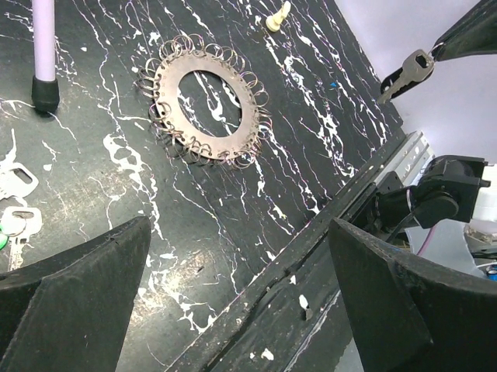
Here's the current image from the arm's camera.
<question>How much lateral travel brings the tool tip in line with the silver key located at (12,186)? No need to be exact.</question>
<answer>I'd say 17 cm to the left.</answer>
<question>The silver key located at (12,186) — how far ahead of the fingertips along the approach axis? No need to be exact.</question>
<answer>Around 6 cm forward.</answer>
